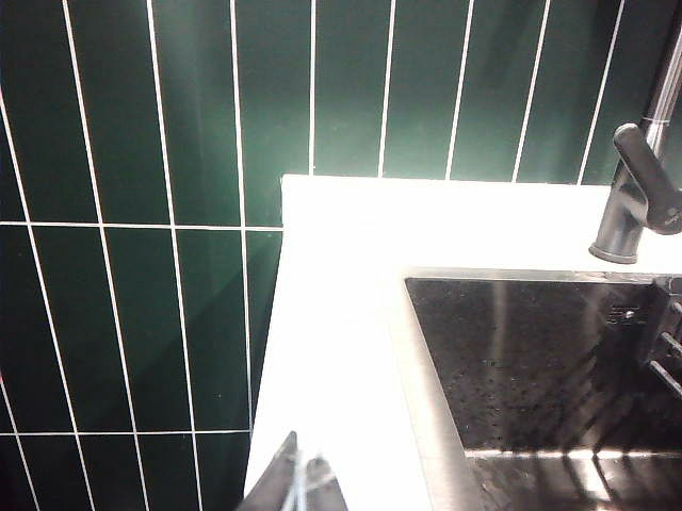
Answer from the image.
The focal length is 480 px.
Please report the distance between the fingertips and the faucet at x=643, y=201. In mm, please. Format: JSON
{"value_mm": 445}
